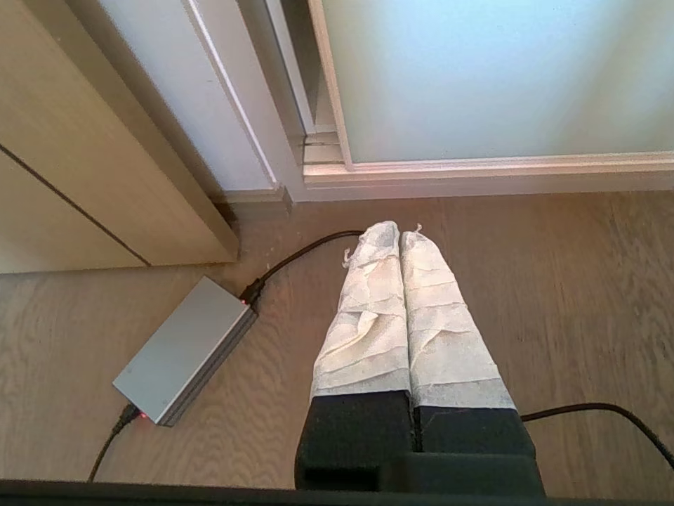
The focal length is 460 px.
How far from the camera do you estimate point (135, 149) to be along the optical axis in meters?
0.505

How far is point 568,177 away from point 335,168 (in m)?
0.390

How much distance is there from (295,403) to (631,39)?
0.648 m

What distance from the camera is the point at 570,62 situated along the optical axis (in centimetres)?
56.2

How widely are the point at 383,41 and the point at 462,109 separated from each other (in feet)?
0.540

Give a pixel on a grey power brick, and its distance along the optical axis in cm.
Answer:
(186, 351), 68.7 cm

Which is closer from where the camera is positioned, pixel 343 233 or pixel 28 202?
pixel 28 202

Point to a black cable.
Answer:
(301, 251)

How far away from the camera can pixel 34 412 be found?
2.436 ft

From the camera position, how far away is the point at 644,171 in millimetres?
728

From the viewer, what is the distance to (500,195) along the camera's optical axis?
2.619 feet

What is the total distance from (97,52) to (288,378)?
0.488 m

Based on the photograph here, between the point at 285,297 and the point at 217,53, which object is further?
the point at 285,297

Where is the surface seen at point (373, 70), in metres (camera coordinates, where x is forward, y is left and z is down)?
(0.587, -0.048, -0.234)

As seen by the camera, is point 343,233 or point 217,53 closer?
point 217,53

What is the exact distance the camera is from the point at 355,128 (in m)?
0.688

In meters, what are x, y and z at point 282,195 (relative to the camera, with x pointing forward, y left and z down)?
(0.791, 0.092, -0.100)

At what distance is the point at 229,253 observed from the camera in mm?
754

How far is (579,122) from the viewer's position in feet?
2.150
